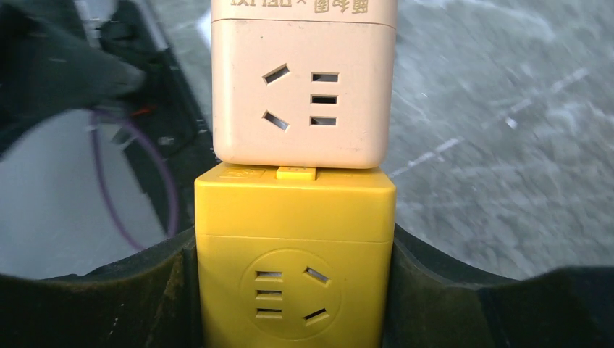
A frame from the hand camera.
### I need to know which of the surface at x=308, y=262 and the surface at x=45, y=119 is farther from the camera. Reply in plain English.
The surface at x=45, y=119 is farther.

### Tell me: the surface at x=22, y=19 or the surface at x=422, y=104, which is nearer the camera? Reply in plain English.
The surface at x=22, y=19 is nearer.

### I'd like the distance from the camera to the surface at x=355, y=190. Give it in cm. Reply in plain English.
The depth is 8.9 centimetres.

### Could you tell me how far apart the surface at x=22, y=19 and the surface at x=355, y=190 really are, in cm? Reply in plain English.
Close to 23.4 centimetres.

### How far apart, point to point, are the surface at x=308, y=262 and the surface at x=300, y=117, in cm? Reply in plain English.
Somewhere around 4.3 centimetres.

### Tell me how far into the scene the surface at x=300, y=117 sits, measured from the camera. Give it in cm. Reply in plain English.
Close to 9.3 centimetres.

